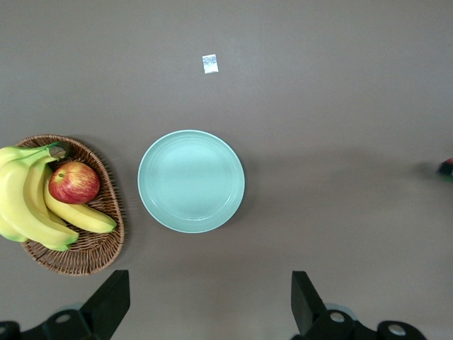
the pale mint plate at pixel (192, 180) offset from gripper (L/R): 60 mm left.
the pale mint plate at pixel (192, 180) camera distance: 526 mm.
